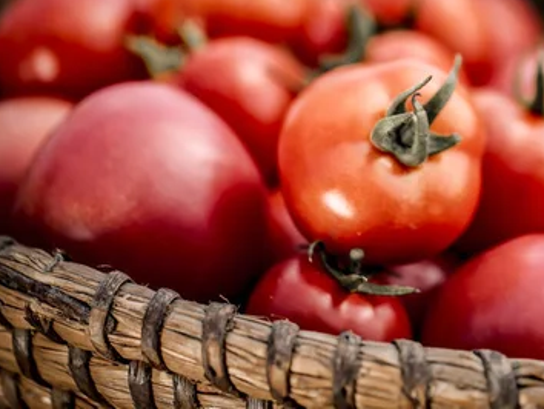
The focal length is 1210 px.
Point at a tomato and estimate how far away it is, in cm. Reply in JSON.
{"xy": [149, 192], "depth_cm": 36.7}
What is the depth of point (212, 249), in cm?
37.1
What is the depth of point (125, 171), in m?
0.370
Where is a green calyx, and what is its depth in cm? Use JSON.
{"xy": [415, 123], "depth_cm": 33.6}
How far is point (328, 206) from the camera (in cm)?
34.6
